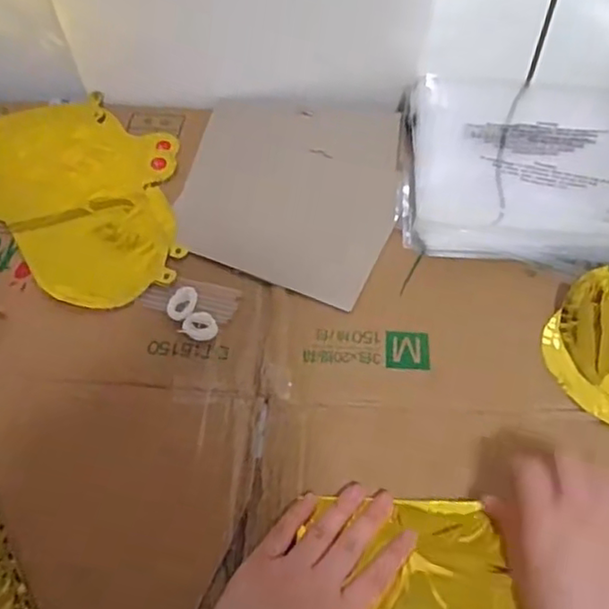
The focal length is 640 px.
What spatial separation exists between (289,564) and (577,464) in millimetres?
186

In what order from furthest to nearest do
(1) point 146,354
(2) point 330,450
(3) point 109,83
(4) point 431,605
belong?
(3) point 109,83
(1) point 146,354
(2) point 330,450
(4) point 431,605

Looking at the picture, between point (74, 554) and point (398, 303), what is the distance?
30.0 cm

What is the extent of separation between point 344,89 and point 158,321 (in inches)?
14.27

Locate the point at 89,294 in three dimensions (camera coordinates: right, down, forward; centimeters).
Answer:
(-17.9, -0.9, 53.2)

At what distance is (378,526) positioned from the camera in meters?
0.421

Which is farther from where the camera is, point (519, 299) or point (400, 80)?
point (400, 80)

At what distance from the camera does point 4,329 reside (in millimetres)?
522

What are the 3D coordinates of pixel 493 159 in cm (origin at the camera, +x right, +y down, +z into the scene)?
(17.1, -13.1, 58.0)

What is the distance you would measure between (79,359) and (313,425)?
7.59 inches

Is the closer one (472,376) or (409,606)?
(409,606)

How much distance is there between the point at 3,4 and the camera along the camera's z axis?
67.0 cm

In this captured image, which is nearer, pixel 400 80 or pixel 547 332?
pixel 547 332

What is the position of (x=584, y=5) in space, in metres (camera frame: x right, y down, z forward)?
(0.270, -0.289, 0.618)

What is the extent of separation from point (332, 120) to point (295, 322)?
0.804ft

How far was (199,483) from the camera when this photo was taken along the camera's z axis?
17.61 inches

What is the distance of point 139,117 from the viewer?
65.8 cm

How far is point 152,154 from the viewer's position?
2.049ft

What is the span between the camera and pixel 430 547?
420 mm

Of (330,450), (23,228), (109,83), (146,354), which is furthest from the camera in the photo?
(109,83)

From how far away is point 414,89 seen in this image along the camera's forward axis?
648 mm

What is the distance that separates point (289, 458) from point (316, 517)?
1.84 inches

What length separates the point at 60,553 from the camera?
42.0 centimetres
